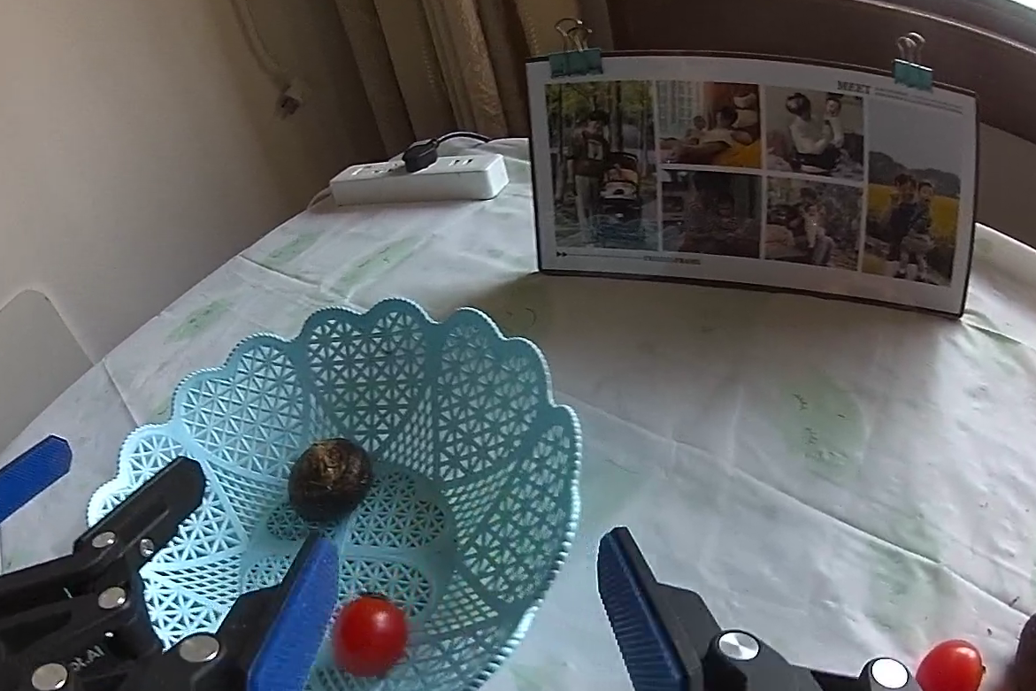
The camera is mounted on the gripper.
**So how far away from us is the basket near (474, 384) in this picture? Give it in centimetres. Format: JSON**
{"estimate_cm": 24.3}

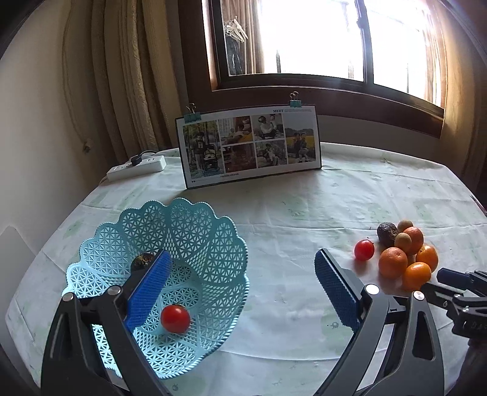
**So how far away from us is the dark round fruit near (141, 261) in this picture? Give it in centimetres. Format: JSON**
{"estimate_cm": 18.8}

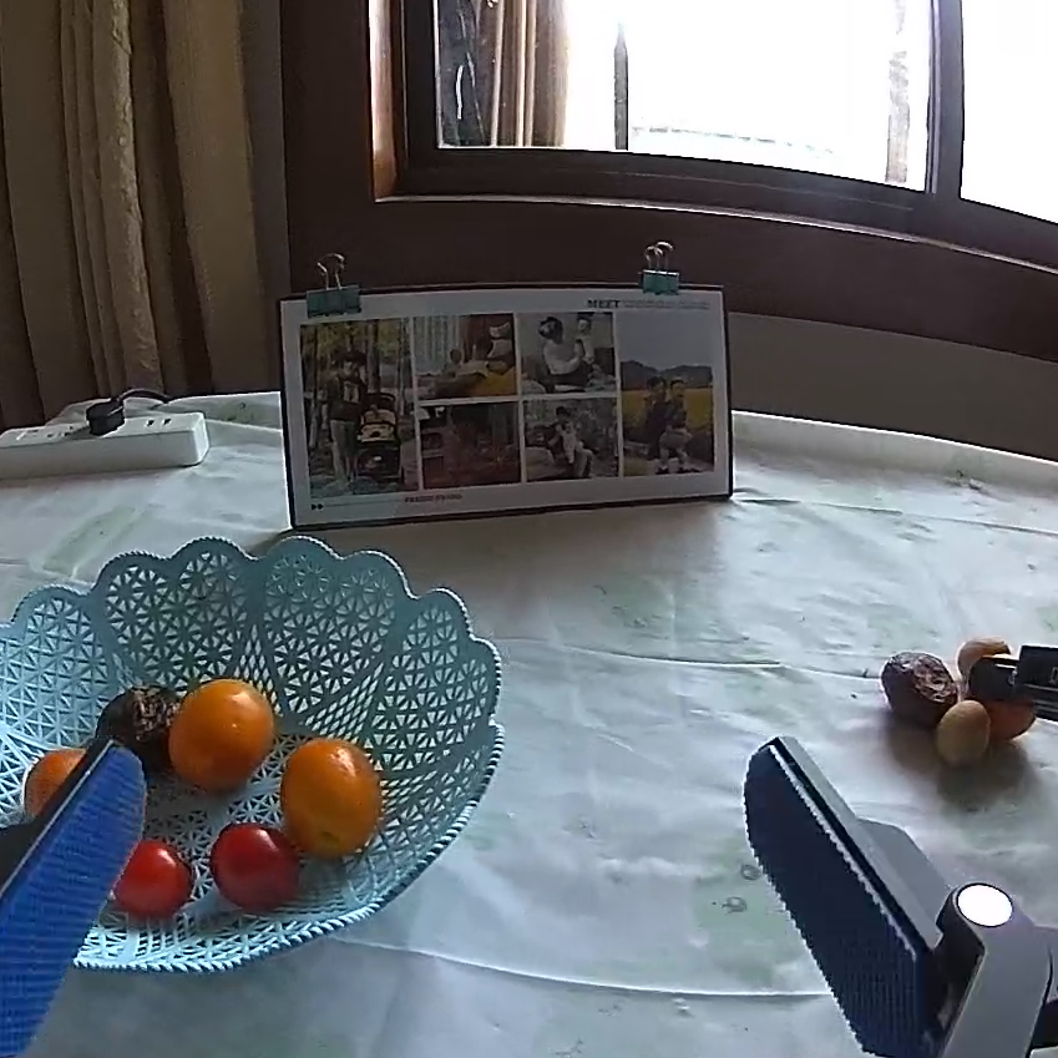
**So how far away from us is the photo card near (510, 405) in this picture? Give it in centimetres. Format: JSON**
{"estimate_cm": 47.6}

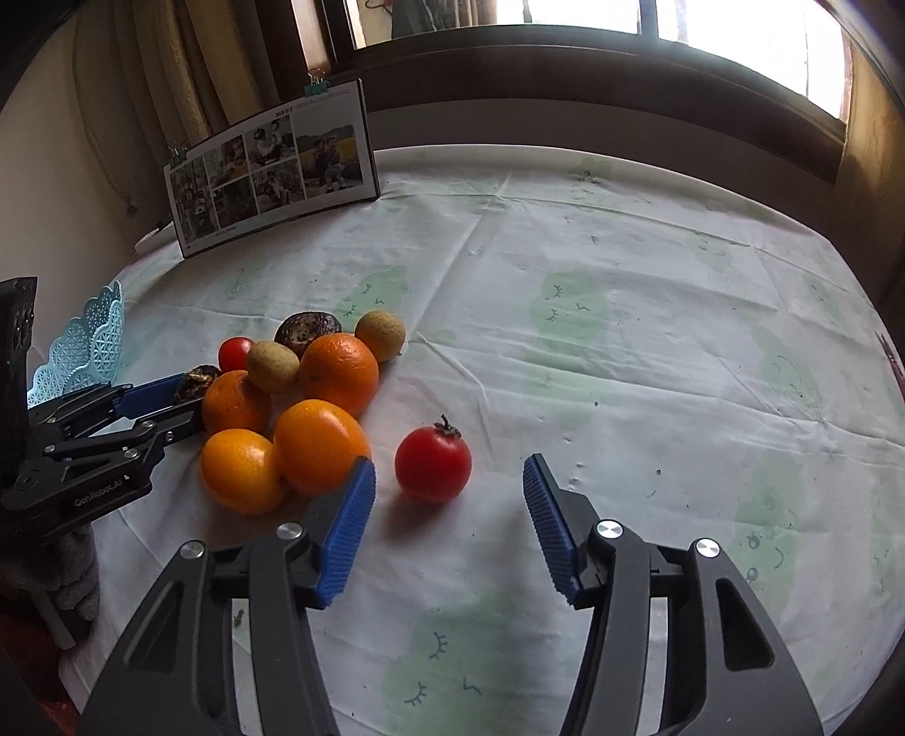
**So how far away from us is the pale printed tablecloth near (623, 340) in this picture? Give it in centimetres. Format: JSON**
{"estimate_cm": 17.0}

